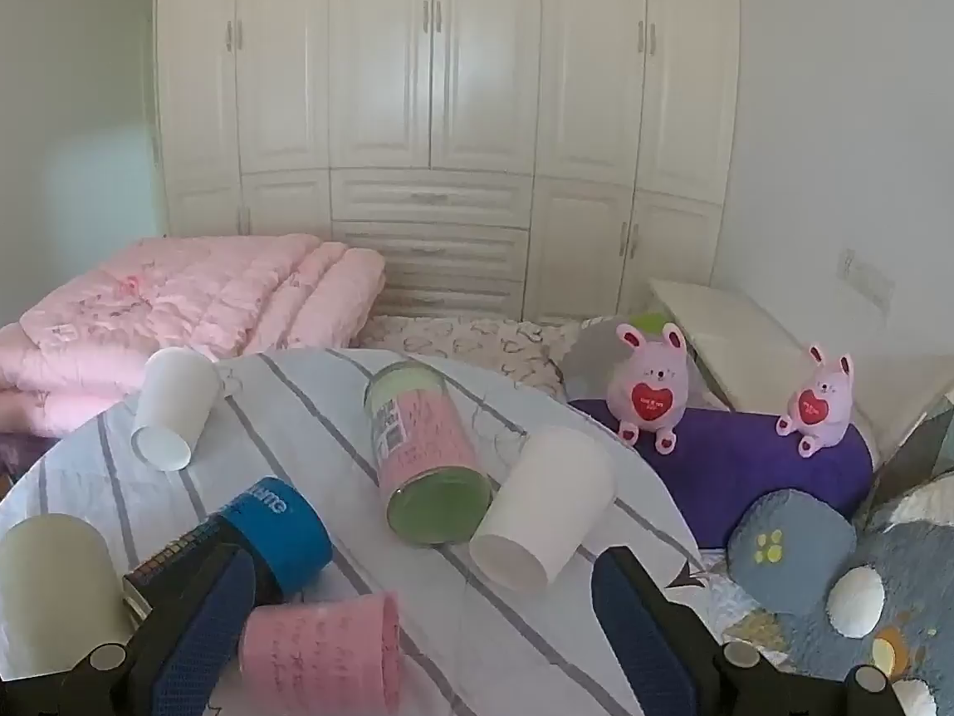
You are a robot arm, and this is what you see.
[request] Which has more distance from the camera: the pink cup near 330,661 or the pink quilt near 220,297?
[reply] the pink quilt
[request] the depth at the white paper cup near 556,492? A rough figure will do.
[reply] 11 inches
